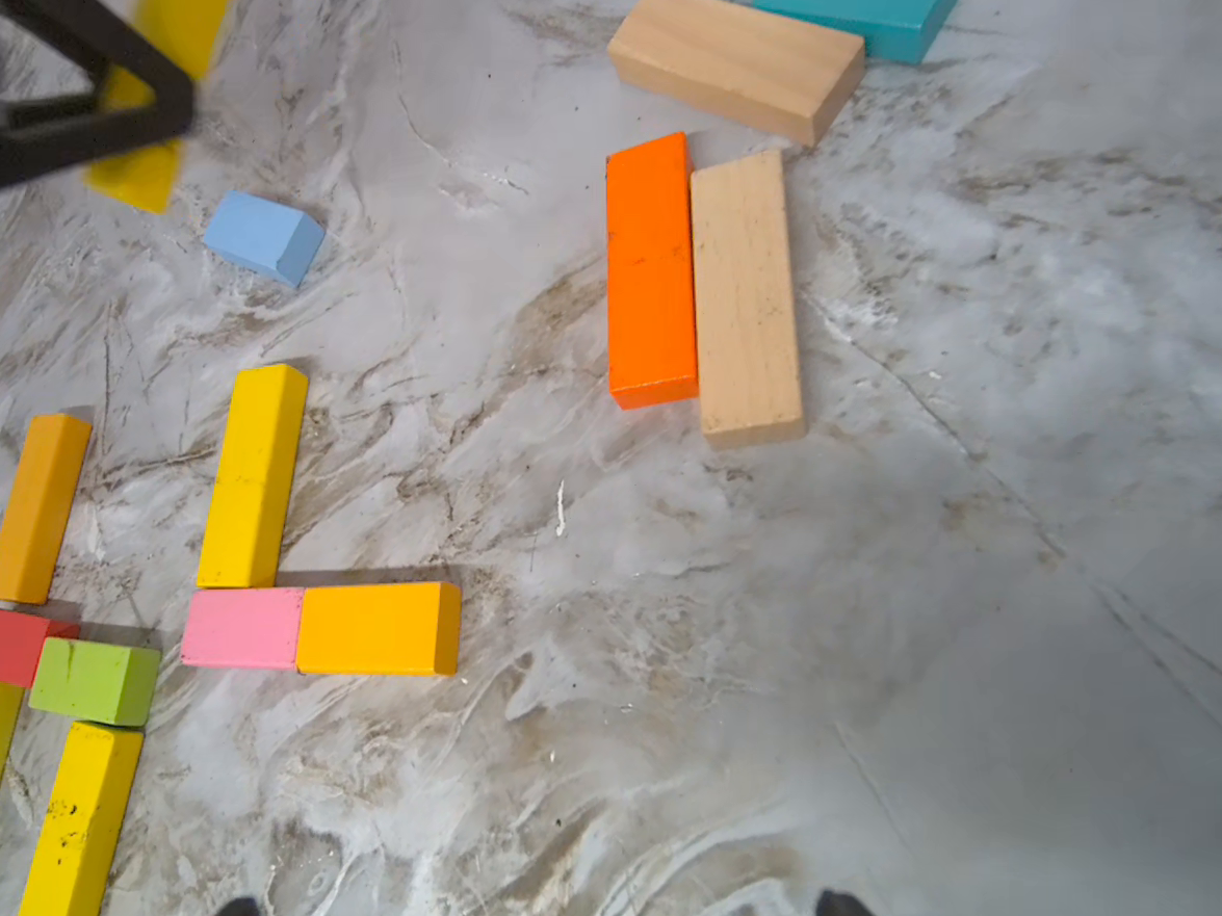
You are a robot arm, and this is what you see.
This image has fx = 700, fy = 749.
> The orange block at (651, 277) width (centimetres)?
I'd say 2.8 centimetres.
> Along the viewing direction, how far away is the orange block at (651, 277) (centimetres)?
Somewhere near 23.4 centimetres.
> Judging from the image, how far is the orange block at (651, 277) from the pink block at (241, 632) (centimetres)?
Just about 19.3 centimetres.
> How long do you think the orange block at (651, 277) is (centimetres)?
Roughly 8.9 centimetres at its longest.
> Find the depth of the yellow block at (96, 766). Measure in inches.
Roughly 11.2 inches from the viewpoint.
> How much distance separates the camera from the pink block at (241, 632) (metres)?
The camera is 0.268 metres from the pink block at (241, 632).
